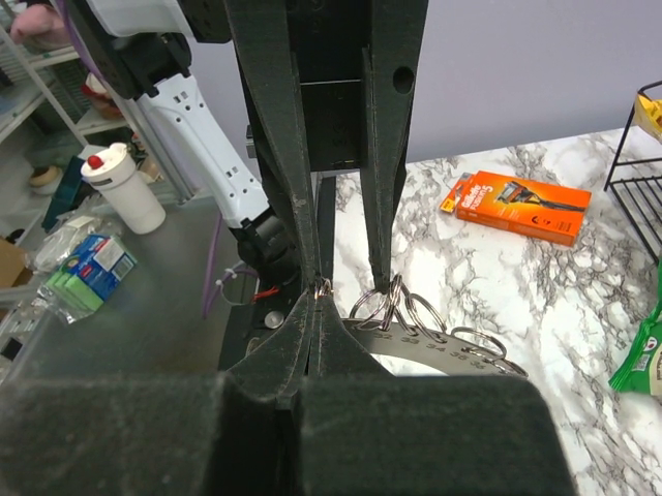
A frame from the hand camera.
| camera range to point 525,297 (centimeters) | 54.5 |
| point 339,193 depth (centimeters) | 78.3 |
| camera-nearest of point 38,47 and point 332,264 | point 332,264 |
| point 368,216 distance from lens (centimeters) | 17.0 |
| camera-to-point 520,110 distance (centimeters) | 74.9 |
